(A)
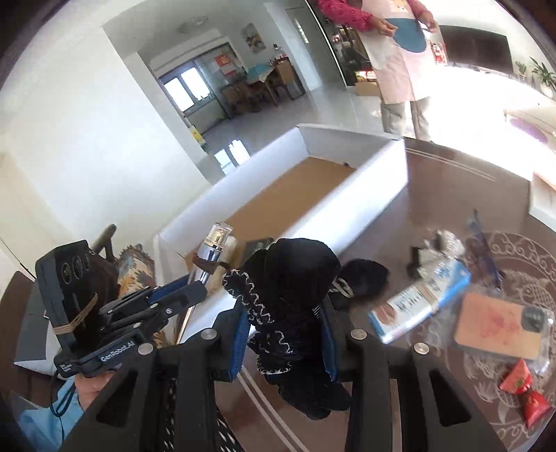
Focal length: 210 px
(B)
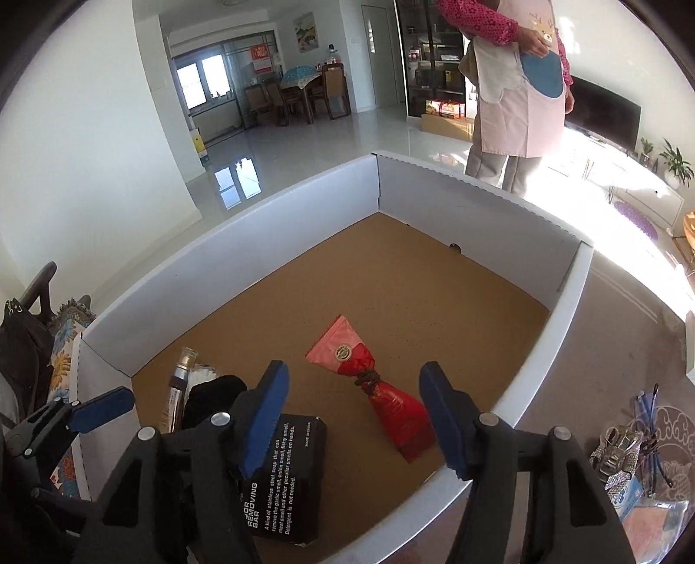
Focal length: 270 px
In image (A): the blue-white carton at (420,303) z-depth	8 inches
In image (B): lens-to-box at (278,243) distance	12 inches
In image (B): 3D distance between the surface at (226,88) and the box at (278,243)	193 inches
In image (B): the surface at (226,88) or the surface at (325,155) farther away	The surface at (226,88)
